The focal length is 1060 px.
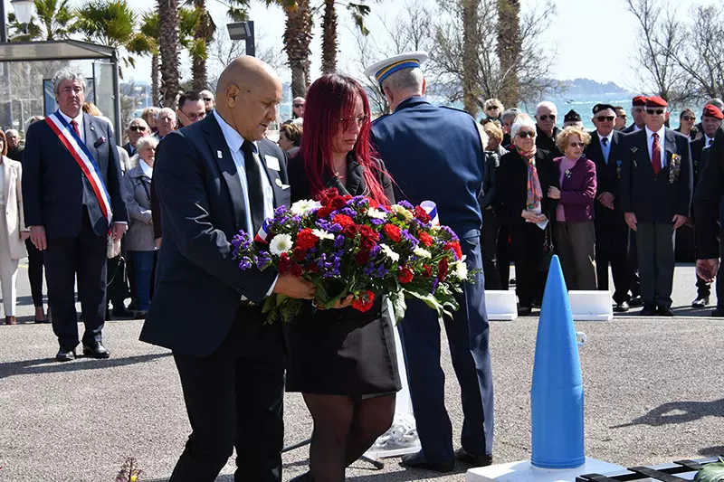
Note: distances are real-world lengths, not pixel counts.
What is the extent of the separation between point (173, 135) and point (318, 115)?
0.64 metres

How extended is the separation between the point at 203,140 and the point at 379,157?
1.40m

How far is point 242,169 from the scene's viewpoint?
13.8 feet

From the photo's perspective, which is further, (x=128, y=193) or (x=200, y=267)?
(x=128, y=193)

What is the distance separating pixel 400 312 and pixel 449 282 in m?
0.30

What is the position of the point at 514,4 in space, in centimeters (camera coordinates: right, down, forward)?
(531, -826, 3678)

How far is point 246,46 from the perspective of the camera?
13523mm

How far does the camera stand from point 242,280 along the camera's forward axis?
13.0ft

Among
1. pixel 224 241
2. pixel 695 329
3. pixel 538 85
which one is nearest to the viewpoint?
pixel 224 241

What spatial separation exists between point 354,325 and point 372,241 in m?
0.44

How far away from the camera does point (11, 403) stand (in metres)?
7.28

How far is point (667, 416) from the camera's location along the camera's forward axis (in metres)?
6.65

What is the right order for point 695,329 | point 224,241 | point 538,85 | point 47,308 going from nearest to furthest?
point 224,241, point 695,329, point 47,308, point 538,85

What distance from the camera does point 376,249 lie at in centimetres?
393

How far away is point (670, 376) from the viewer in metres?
7.78

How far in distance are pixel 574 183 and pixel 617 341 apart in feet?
8.52

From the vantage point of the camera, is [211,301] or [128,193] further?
[128,193]

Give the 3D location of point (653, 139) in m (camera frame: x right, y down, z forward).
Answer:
(3.09, -1.07, 11.17)

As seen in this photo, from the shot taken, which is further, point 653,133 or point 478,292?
point 653,133

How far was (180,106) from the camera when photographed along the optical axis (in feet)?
29.7

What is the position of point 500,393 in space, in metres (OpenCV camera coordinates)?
(0.96, 1.05, 7.27)

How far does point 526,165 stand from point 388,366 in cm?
709

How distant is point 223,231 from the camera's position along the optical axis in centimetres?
413
